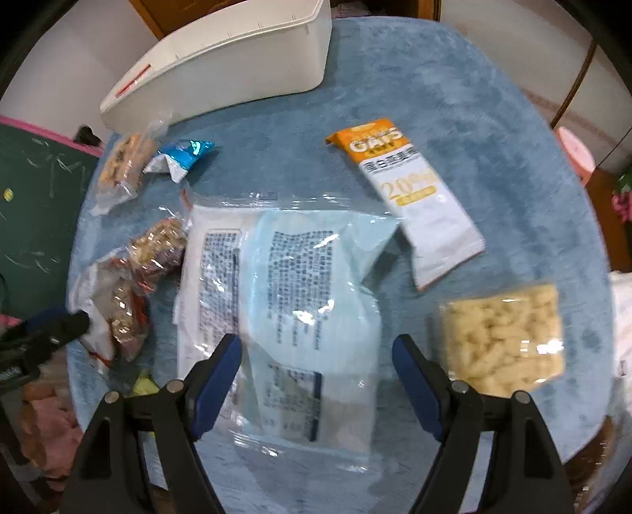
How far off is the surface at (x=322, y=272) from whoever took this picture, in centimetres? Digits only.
11.1
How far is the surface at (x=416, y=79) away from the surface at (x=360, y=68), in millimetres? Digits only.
62
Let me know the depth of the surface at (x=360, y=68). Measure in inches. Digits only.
7.5
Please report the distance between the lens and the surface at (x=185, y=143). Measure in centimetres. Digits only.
18.0
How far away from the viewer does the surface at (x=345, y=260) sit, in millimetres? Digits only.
112
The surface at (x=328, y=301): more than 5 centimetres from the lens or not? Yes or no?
Yes
